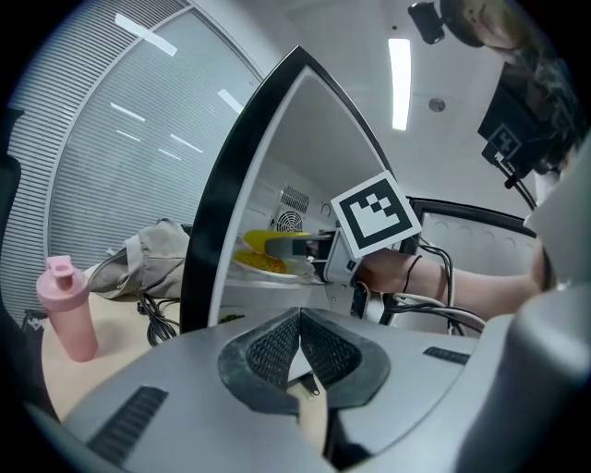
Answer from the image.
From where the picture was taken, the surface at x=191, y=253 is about 75 mm away.
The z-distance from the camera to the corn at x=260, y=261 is 200 mm.
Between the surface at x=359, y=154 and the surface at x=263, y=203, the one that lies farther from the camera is the surface at x=263, y=203.
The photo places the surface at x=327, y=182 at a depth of 345 mm.
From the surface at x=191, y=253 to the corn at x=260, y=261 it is 128 mm.
